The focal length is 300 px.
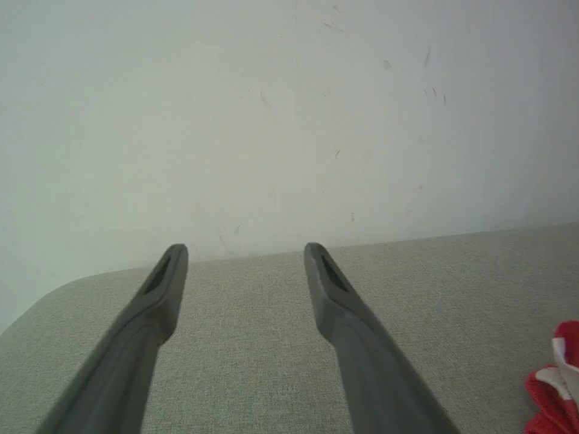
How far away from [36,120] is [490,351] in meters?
0.702

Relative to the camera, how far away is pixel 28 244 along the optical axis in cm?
56.8

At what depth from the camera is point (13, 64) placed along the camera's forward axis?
0.419 m

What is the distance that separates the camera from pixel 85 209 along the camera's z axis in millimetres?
552

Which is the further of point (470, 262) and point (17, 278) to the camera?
point (17, 278)

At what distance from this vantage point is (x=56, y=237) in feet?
1.877

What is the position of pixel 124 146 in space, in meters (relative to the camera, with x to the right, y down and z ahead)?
(-0.299, -0.127, 0.501)

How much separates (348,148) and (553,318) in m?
0.364

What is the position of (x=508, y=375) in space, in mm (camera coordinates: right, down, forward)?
(163, 119, 234)

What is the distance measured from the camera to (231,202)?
0.576m

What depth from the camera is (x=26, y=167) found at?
1.623ft

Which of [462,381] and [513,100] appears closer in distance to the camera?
[462,381]

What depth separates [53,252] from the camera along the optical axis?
23.13 inches

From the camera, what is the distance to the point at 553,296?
0.981 ft

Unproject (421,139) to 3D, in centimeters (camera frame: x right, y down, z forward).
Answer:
(23.5, -13.8, 54.8)

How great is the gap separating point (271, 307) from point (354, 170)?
0.327m

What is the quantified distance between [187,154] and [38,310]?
0.342 metres

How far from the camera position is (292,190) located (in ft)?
1.881

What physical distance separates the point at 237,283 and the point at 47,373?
231mm

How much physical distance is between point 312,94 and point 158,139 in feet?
0.911

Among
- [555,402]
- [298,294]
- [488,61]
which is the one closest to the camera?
[555,402]

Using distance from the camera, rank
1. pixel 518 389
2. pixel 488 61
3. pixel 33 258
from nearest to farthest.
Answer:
pixel 518 389
pixel 488 61
pixel 33 258

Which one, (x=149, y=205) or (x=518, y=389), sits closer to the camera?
(x=518, y=389)
